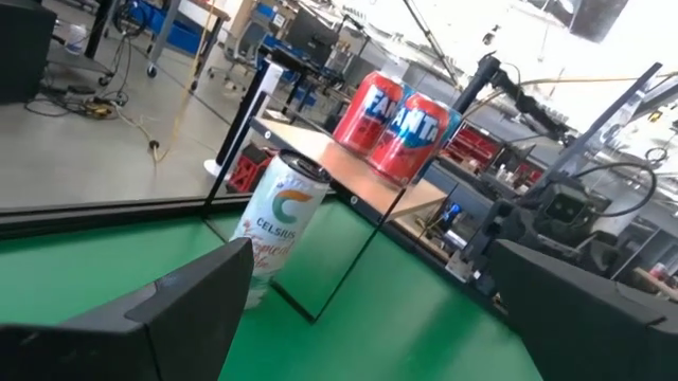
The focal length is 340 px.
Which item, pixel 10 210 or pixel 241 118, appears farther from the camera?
pixel 241 118

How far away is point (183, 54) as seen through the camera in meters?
4.438

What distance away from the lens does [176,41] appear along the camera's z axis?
4.263 meters

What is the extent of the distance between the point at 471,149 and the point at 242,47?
3.134 m

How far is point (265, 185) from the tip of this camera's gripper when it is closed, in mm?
203

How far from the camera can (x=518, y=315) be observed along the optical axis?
93mm

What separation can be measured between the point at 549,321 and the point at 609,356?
0.016 m

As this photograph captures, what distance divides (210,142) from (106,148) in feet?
3.455

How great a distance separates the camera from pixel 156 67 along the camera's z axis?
3.957 meters

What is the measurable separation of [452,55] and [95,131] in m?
3.802

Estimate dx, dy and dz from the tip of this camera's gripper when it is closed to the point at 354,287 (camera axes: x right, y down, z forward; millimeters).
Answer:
(8, 114, 379)

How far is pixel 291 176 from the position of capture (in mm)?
285

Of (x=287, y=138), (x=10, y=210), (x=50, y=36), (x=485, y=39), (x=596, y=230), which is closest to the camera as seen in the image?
(x=10, y=210)

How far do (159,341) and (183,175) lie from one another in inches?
99.69

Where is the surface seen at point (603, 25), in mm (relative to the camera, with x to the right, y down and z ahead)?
(2488, -1601, 3228)

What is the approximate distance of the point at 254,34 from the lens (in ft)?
14.141

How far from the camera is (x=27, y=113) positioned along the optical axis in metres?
2.012

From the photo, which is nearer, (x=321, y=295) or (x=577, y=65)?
(x=321, y=295)

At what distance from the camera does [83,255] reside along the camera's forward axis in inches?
11.59

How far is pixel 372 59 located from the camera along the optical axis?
4.301 metres

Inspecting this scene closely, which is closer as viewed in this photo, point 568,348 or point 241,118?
point 568,348

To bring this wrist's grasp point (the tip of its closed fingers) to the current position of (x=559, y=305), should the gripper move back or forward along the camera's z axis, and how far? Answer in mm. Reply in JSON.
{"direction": "back", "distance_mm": 31}

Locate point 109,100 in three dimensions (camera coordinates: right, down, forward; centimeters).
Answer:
(-188.6, -76.3, 275.5)

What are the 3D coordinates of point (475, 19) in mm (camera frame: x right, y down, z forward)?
(1568, -2056, 4008)

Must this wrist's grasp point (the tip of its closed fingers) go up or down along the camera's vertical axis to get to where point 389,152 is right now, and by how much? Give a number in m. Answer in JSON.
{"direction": "up", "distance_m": 0.074}

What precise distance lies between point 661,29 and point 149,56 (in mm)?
5169

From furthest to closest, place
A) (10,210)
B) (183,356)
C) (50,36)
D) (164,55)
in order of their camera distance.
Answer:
1. (164,55)
2. (50,36)
3. (10,210)
4. (183,356)
